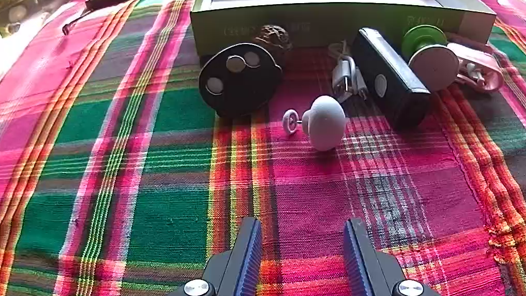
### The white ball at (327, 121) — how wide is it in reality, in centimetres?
About 2 cm across.

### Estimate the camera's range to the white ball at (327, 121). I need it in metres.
That's 0.14 m.

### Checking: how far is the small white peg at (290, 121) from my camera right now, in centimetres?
Maybe 16 cm.

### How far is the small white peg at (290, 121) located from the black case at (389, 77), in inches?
Straight line: 2 in.

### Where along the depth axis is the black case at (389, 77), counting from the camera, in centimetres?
The black case at (389, 77) sits about 16 cm away.

